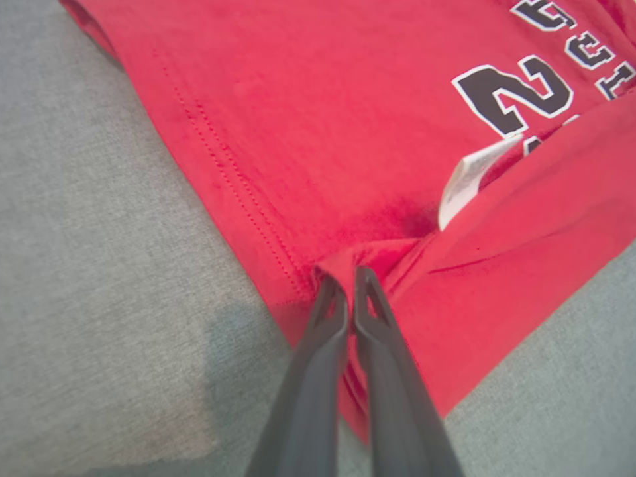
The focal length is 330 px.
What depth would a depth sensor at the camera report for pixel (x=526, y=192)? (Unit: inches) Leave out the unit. 5.5
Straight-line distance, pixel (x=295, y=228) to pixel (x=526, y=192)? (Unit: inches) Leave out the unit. 4.2
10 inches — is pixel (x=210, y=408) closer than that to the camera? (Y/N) Y.
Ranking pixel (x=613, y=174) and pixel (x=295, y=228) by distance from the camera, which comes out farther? pixel (x=613, y=174)
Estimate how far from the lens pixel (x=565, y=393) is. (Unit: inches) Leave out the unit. 5.7
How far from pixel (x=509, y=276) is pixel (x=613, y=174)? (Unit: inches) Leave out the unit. 3.6
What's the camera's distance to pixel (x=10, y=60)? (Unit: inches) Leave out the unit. 5.2
